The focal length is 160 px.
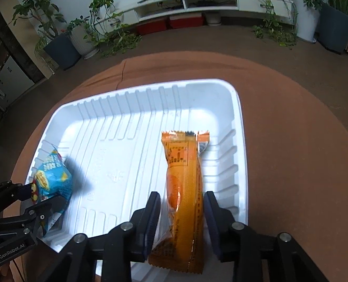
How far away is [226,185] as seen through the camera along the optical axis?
0.386 feet

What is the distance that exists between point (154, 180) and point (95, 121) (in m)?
0.137

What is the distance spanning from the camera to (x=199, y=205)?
10.8 cm

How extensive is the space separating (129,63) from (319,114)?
0.325m

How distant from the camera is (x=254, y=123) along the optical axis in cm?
15.9

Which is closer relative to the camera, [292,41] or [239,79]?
[239,79]

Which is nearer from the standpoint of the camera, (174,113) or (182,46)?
(174,113)

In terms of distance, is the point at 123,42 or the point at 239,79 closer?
the point at 239,79

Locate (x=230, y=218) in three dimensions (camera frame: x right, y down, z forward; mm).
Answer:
(32, 44, 81)

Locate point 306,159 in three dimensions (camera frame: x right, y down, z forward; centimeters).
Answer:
(13.4, 1.5, 12.3)

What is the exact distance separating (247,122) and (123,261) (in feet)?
0.539

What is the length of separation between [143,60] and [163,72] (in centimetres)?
7.4

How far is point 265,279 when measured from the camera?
0.259 ft

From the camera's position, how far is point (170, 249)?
3.66 inches

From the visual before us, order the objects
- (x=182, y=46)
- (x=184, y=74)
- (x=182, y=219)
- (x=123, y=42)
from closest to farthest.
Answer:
(x=182, y=219) → (x=184, y=74) → (x=182, y=46) → (x=123, y=42)

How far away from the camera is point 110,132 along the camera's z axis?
19.9cm

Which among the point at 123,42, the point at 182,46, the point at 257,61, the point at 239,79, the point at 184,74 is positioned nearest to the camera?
the point at 239,79

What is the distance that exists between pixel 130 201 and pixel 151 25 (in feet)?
6.180

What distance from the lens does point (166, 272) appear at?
10.3 centimetres

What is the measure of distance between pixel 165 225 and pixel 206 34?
64.58 inches

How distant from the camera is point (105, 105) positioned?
0.669ft

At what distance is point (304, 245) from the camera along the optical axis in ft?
0.273

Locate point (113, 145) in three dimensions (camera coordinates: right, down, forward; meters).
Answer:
(-0.073, 0.004, 0.187)
